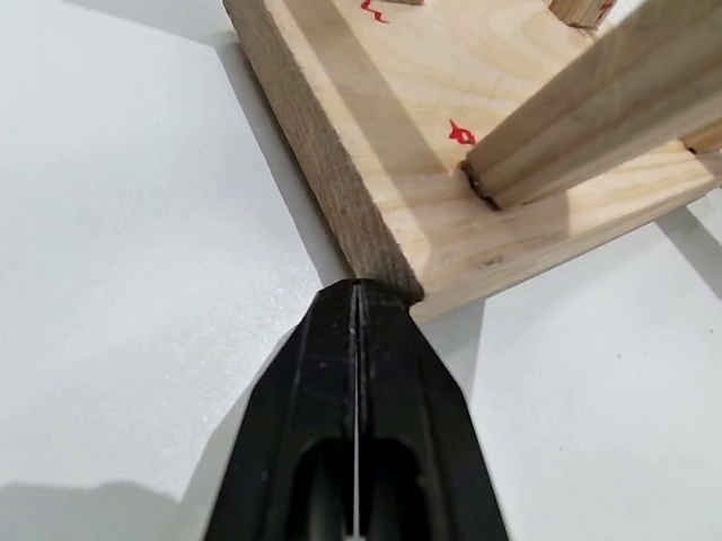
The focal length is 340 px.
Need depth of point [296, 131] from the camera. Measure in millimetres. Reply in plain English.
The distance between the lens and point [296, 131] is 106 mm.
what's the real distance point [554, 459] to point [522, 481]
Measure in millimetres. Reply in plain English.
The direct distance between point [554, 459] and point [522, 481] works out to 14 mm.
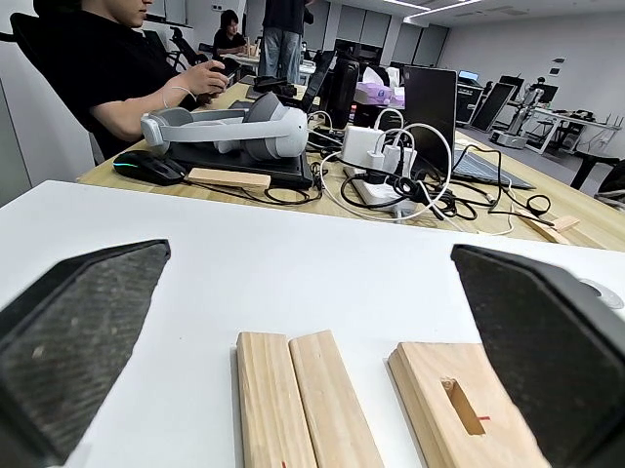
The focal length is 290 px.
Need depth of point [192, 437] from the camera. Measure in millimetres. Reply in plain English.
The distance between the lens and point [192, 437] is 174 mm.
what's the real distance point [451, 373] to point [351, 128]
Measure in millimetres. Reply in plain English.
The direct distance between point [451, 373] and point [351, 128] works out to 470 mm.
